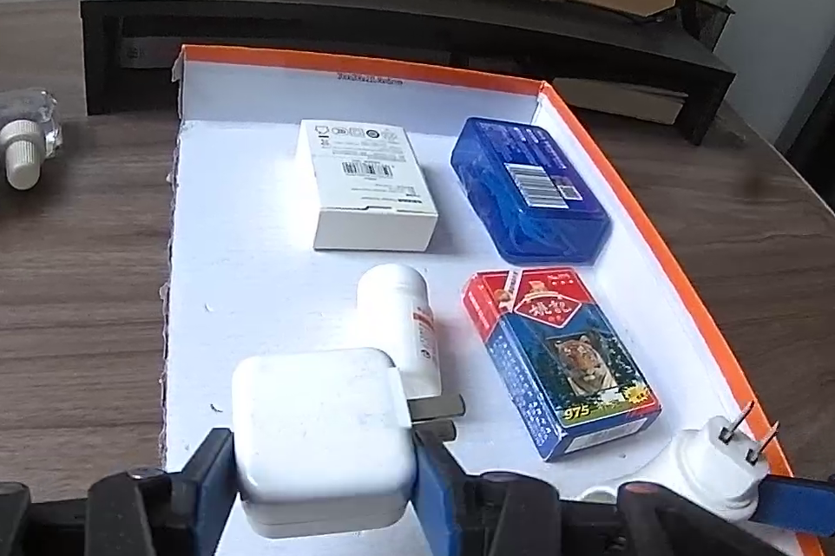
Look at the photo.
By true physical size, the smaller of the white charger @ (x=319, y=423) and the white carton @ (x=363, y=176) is the white charger.
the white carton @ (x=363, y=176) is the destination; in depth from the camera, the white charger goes farther
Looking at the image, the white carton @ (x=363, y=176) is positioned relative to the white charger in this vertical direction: up.
